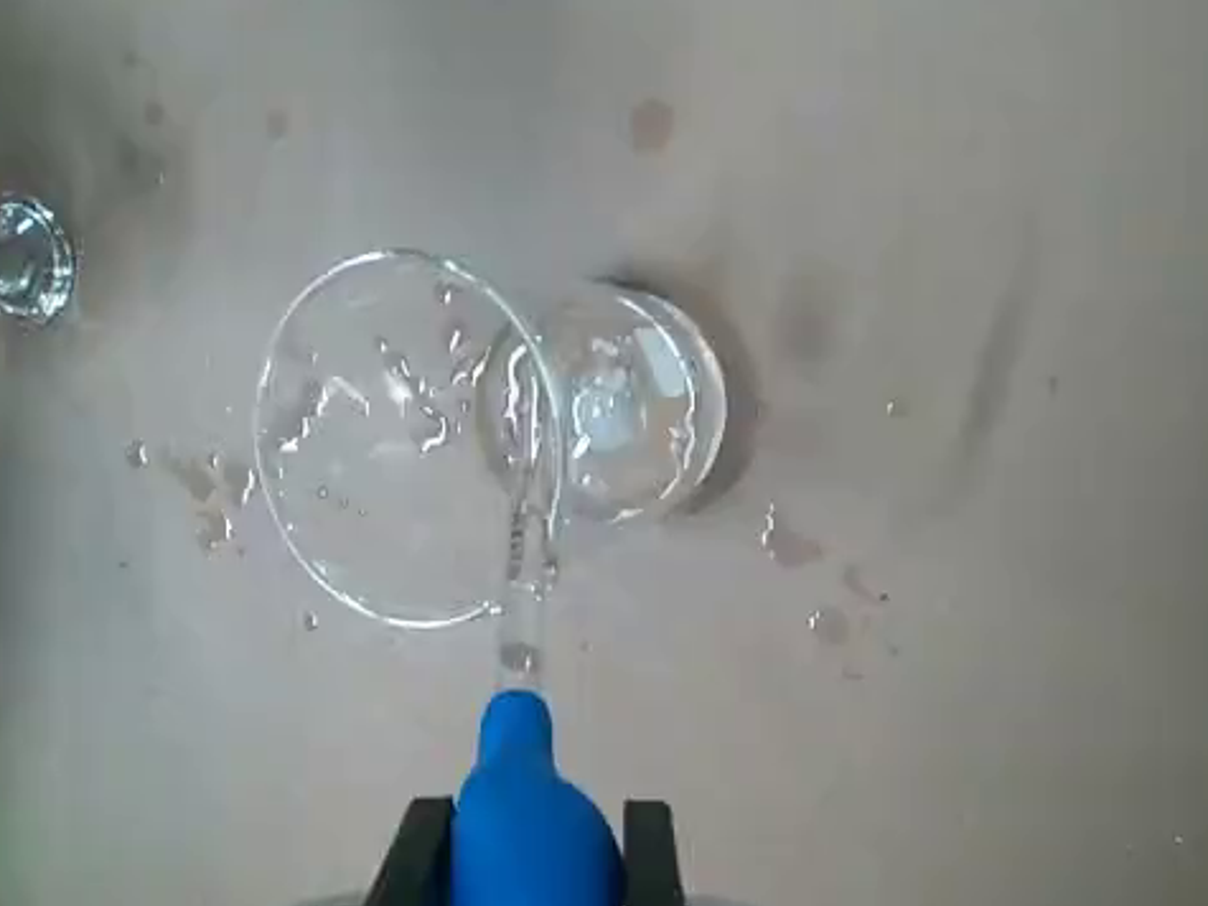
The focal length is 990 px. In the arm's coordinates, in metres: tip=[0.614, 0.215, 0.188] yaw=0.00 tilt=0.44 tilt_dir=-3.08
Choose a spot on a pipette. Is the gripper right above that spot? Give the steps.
Pipette: pixel (532, 871)
Spot straight below the gripper: (815, 594)
Offset right in the picture ≈ 0.010 m (measured in the arm's xy plane; from this camera angle, the point appears left of the landing spot)
Offset up in the picture ≈ 0.007 m (measured in the arm's xy plane; from this camera angle, the point appears below the landing spot)
Picture right, in the arm's axes = (cos(yaw), sin(yaw)) = (cos(0.00), sin(0.00)) = (1.000, 0.000)
Picture up, in the arm's axes = (-sin(yaw), cos(yaw)) = (0.000, 1.000)
Move = offset right × picture right + offset up × picture up = 0.010 × (1.000, 0.000) + 0.007 × (0.000, 1.000) = (0.010, 0.007) m
Target = tip + move = (0.614, 0.215) + (0.010, 0.007) = (0.624, 0.222) m
Length of the move = √(0.010² + 0.007²) = 0.012 m
Lined up (within 0.02 m)? 0.012 < 0.02, so yes
